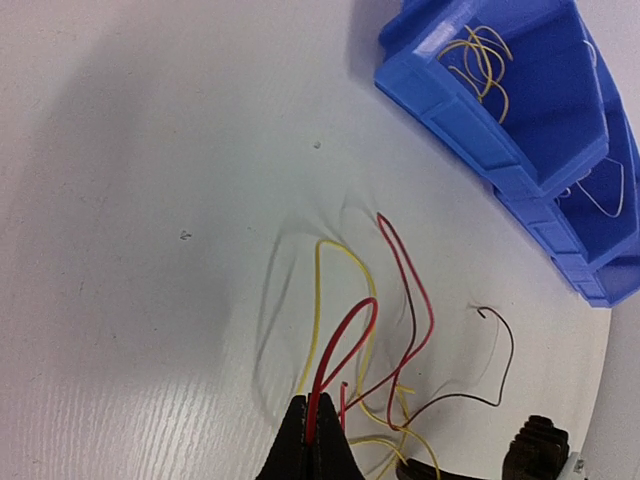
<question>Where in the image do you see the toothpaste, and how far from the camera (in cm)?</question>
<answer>I can't tell, because I don't see any toothpaste.</answer>
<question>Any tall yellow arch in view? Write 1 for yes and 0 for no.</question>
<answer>1</answer>
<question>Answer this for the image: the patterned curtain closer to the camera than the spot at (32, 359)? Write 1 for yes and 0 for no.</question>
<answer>This image doesn't seem to have a patterned curtain in it.</answer>
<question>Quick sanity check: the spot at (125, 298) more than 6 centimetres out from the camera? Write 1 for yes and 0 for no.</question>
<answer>1</answer>
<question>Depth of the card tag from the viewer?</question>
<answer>I can't see the card tag here.</answer>
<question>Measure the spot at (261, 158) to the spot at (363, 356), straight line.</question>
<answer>Straight line: 12.7 centimetres.</answer>
